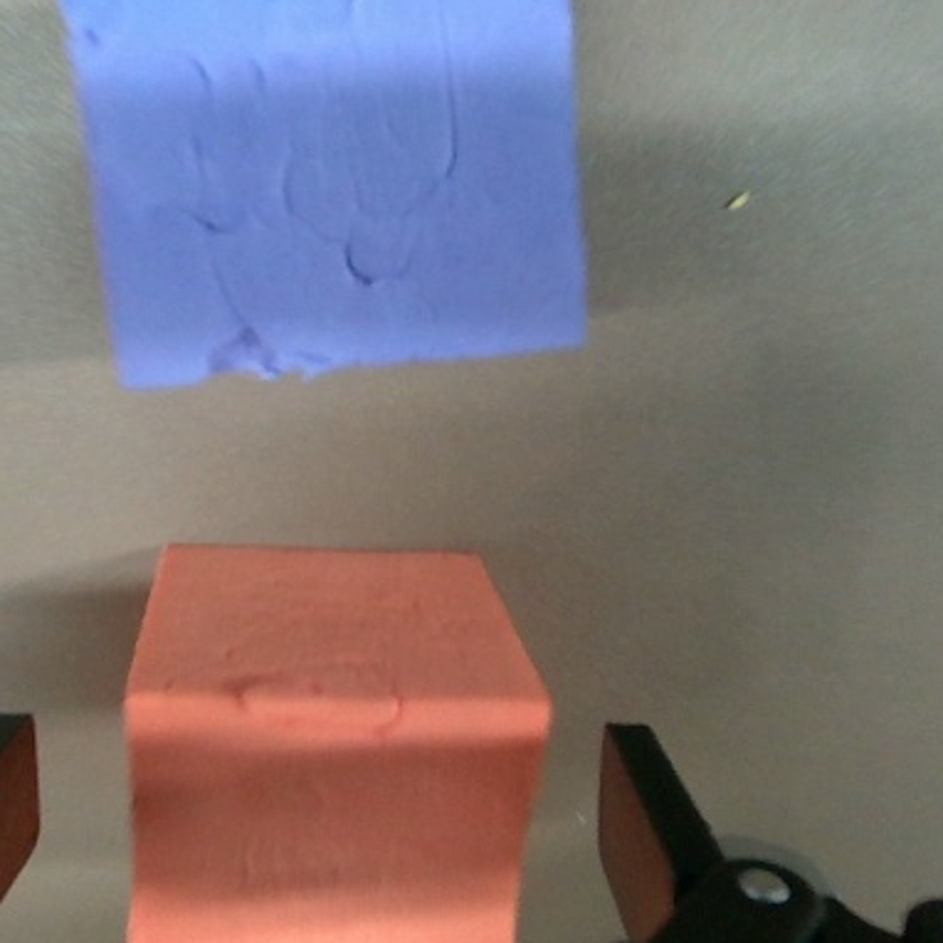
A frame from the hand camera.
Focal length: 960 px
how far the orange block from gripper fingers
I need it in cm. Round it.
That's about 3 cm.
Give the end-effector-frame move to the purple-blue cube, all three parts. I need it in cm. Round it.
0 cm to the right, 10 cm up and 4 cm back from the fingertips.
